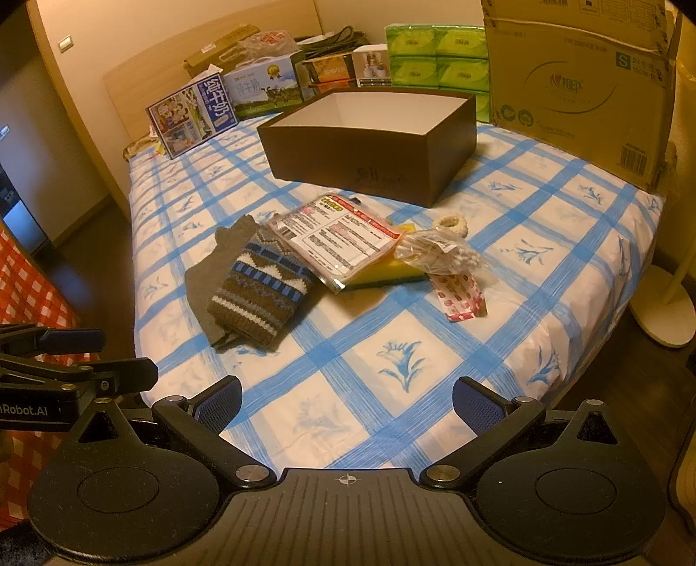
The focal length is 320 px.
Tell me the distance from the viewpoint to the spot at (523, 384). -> 271 mm
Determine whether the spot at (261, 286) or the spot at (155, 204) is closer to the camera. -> The spot at (261, 286)
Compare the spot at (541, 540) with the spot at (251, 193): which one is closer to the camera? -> The spot at (541, 540)
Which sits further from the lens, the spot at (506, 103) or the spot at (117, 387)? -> The spot at (506, 103)
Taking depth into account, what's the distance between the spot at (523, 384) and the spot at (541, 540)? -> 278 mm
